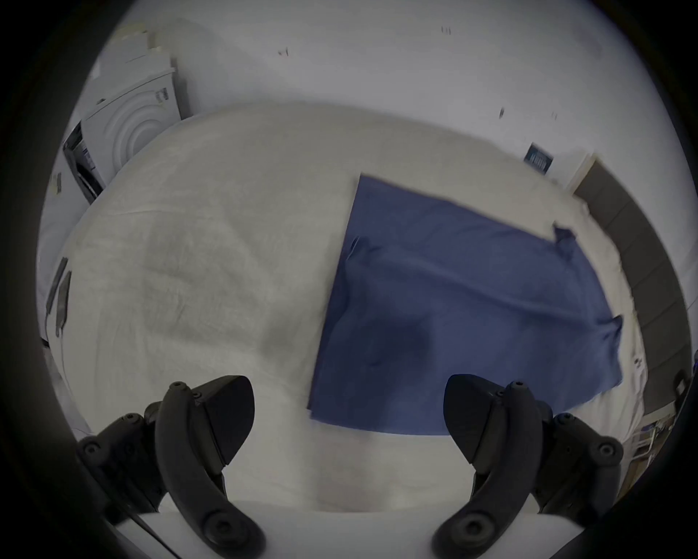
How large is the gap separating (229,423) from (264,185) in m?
0.311

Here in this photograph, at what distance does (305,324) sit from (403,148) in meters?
0.436

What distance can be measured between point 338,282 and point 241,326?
105mm

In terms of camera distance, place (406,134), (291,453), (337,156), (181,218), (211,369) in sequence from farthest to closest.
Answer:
(406,134)
(337,156)
(181,218)
(211,369)
(291,453)

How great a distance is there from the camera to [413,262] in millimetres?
230

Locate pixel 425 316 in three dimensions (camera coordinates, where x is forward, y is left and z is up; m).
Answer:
(0.198, -0.076, -0.037)

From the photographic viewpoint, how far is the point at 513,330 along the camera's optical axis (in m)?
0.198

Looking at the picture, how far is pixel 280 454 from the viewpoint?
12.4cm

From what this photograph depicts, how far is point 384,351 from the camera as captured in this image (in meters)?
0.176

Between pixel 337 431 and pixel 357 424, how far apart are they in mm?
17

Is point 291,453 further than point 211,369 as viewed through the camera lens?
No

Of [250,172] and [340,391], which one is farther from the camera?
[250,172]

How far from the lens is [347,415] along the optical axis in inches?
5.79

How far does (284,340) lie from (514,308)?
27.9 centimetres

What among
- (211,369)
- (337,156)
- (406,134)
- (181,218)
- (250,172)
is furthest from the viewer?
(406,134)

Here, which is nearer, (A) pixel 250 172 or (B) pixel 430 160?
(A) pixel 250 172

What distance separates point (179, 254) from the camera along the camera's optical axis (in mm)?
206

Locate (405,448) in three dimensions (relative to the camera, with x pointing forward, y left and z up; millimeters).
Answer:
(135, -48, -145)

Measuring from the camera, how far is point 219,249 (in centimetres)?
21.5

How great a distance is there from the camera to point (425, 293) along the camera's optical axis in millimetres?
211

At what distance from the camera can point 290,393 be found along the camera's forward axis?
0.152m

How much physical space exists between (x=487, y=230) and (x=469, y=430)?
31.4 cm

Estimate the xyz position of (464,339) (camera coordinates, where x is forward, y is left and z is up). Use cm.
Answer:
(19.0, -12.1, -6.2)
